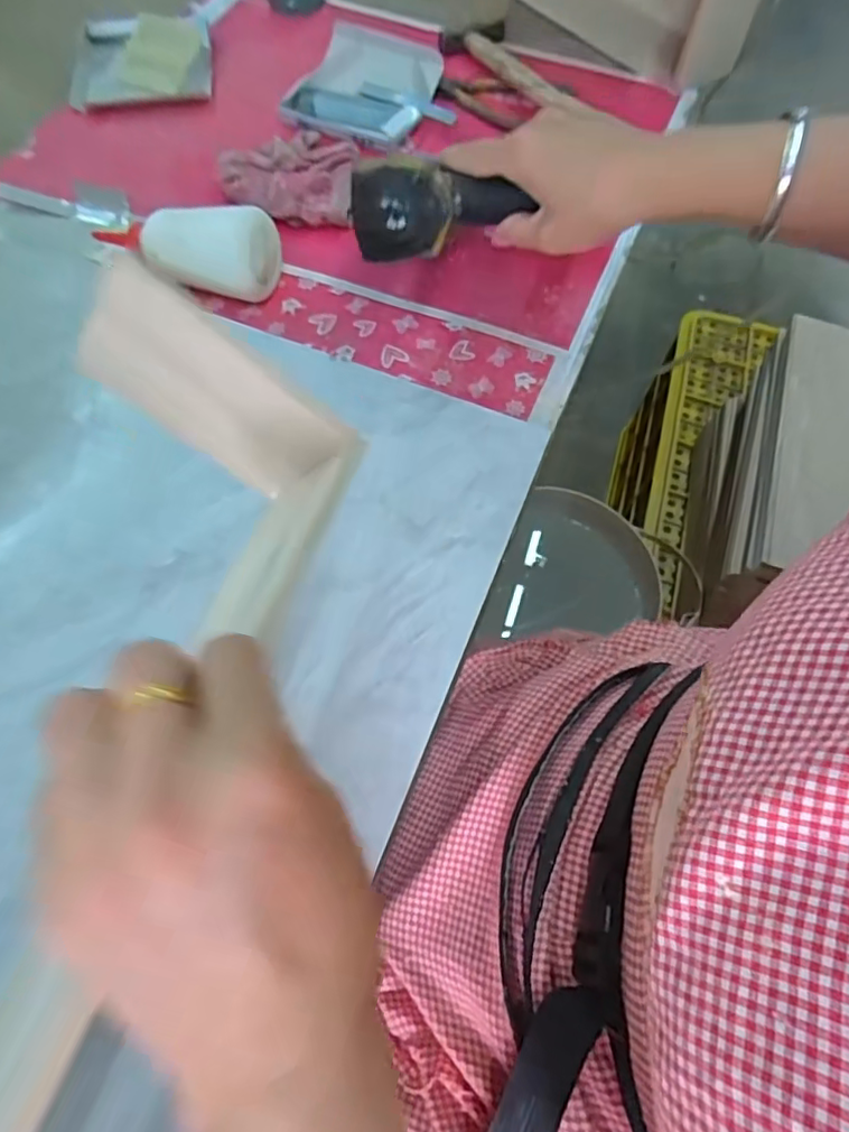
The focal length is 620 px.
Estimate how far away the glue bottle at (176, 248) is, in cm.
48.8
